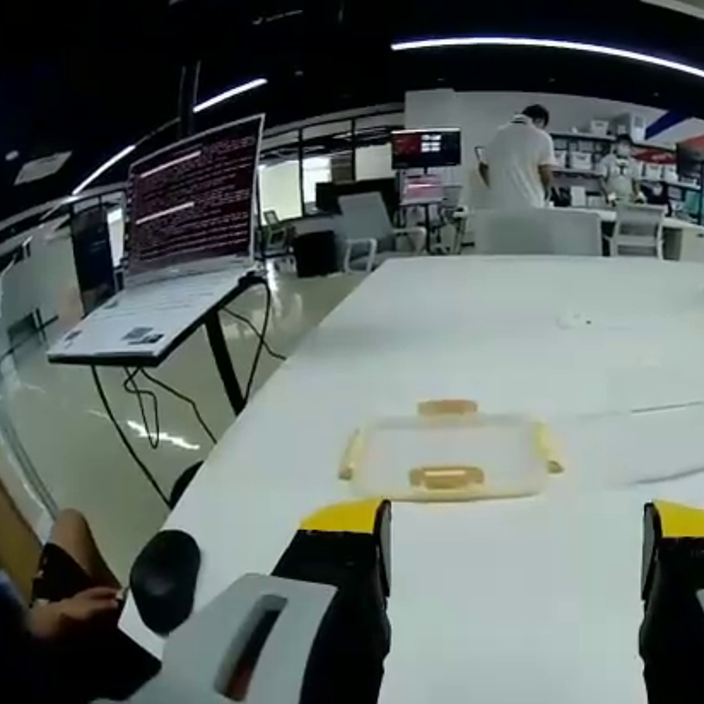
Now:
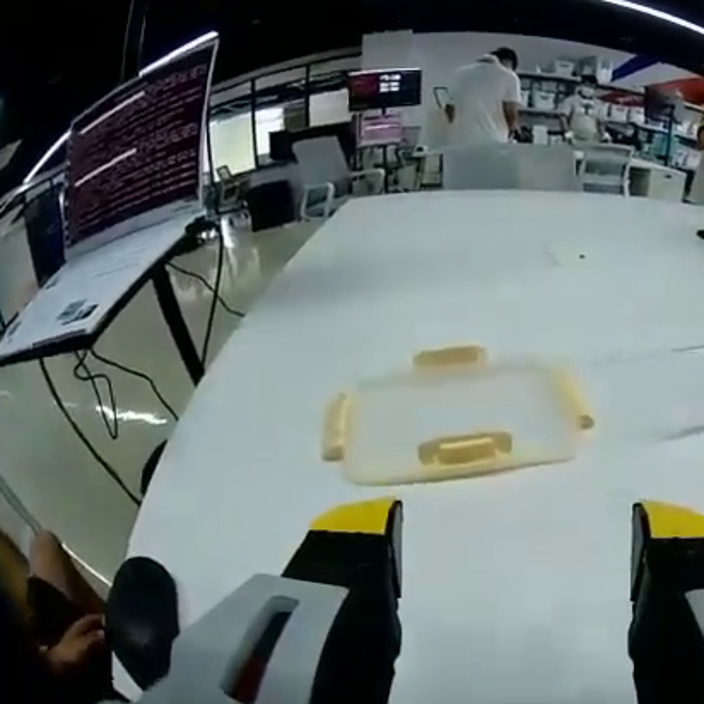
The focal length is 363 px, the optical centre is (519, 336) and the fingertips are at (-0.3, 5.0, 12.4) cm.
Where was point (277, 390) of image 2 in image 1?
[306, 424]
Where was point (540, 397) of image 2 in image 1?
[515, 444]
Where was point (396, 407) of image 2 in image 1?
[400, 443]
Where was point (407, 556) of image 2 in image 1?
[395, 560]
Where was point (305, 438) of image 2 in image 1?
[325, 460]
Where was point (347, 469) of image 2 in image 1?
[355, 486]
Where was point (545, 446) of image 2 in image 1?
[515, 483]
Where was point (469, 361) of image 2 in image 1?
[461, 412]
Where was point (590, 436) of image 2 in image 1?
[558, 479]
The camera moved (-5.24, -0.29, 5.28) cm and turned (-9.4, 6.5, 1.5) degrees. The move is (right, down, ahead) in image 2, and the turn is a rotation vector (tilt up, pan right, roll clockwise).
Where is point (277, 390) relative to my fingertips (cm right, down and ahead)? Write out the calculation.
Match in image 1: (306, 424)
Lens distortion: too large to triangulate
Estimated depth: about 27.7 cm
Right of the camera: about -22.2 cm
Down from the camera: about 4.9 cm
From the fingertips = (right, down, depth) - fingertips = (-22.2, 4.9, 27.7) - (-0.3, 5.0, 12.4) = (-21.9, -0.1, 15.3) cm
Is that point where the fingertips would close? no
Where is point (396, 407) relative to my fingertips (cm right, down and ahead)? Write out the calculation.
Match in image 1: (400, 443)
Lens distortion: too large to triangulate
Estimated depth: about 27.7 cm
Right of the camera: about -9.9 cm
Down from the camera: about 5.7 cm
From the fingertips = (right, down, depth) - fingertips = (-9.9, 5.7, 27.7) - (-0.3, 5.0, 12.4) = (-9.6, 0.7, 15.3) cm
Is that point where the fingertips would close? no
